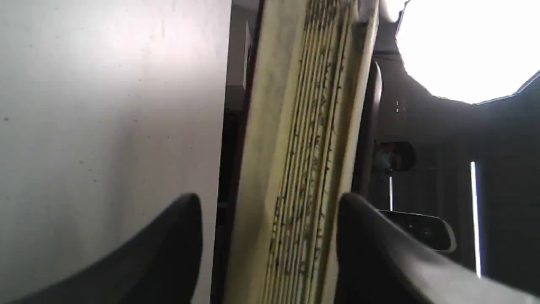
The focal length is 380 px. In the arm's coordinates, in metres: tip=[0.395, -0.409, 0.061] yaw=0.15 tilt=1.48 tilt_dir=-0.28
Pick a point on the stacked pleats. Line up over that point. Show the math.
Stacked pleats: at (303, 147)
Spot straight below the gripper: left of the image
Gap right in the image ≈ 0.043 m
Gap up in the image ≈ -0.012 m
Image right, in the arm's axes = (cos(yaw), sin(yaw)) = (cos(0.15), sin(0.15)) = (0.989, 0.149)
Image up, in the arm's axes = (-sin(yaw), cos(yaw)) = (-0.149, 0.989)
Move = gap right * image right + gap up * image up = 0.043 * (0.989, 0.149) + (-0.012) * (-0.149, 0.989) = (0.044, -0.005) m
New position = tip + move = (0.395, -0.409) + (0.044, -0.005) = (0.439, -0.414) m
Length of the move = sqrt(0.044^2 + (-0.005)^2) = 0.044 m
Lined up to begin with (within 0.02 m)? 0.044 >= 0.02, so no
